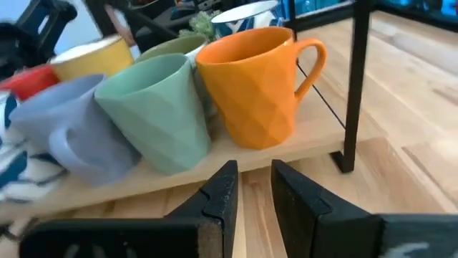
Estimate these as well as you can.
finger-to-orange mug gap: 0.09m
